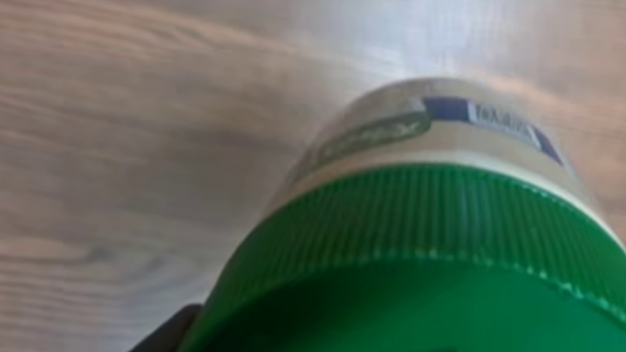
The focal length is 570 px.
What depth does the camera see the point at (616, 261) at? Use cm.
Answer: 7.1 cm
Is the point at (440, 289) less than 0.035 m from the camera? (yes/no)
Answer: No
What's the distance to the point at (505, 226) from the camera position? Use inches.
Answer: 2.6 in
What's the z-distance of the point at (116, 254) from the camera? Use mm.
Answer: 412 mm
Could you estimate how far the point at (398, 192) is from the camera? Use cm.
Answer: 7.1 cm
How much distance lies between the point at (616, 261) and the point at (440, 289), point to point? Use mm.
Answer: 28 mm
